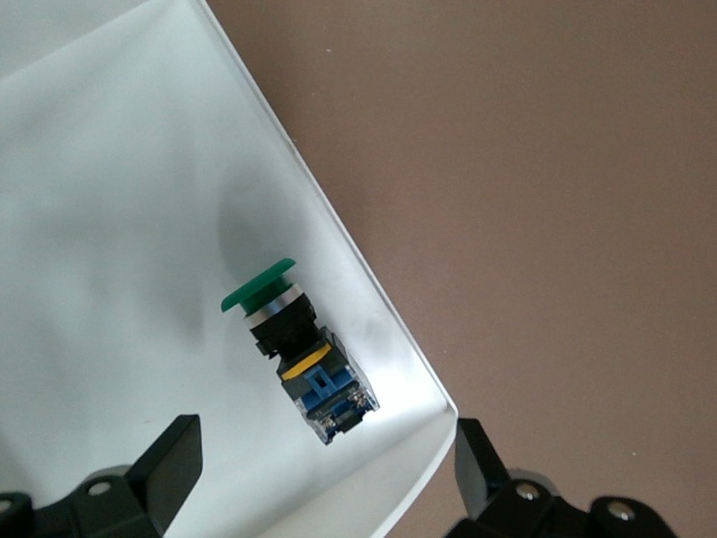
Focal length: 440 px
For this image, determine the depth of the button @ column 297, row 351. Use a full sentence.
The button @ column 297, row 351 is at a depth of 18.5 centimetres.
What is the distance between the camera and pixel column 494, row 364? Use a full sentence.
Pixel column 494, row 364 sits 30.5 centimetres from the camera.
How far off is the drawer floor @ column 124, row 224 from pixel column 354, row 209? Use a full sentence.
The Euclidean distance from pixel column 354, row 209 to the drawer floor @ column 124, row 224 measures 13.9 centimetres.
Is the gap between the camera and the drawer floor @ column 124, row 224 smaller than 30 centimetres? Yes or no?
yes
